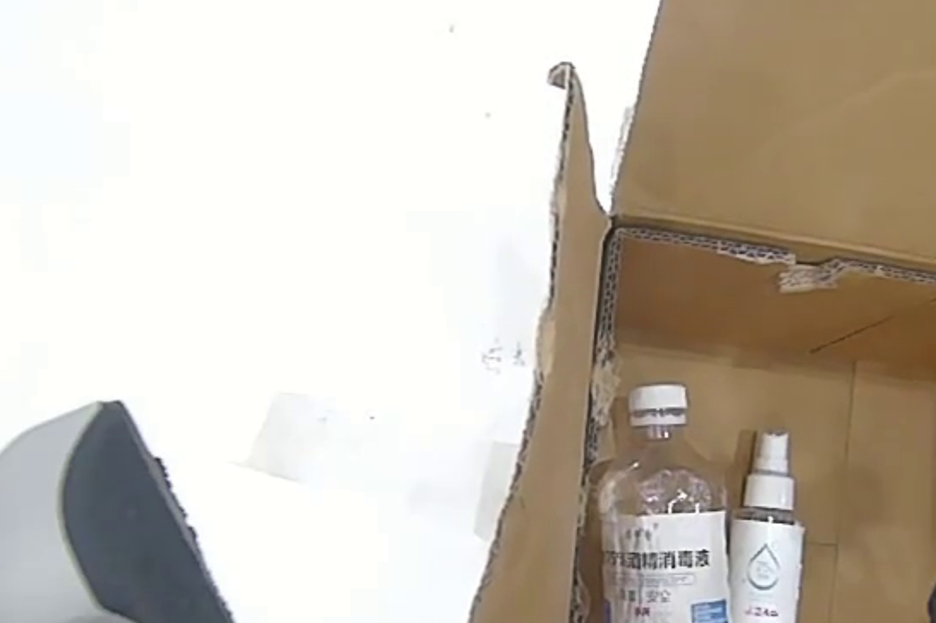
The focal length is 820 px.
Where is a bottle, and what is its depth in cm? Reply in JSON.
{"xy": [662, 508], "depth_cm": 40.1}
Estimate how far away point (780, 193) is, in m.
0.30
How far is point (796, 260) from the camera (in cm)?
32.7
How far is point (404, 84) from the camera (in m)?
0.46
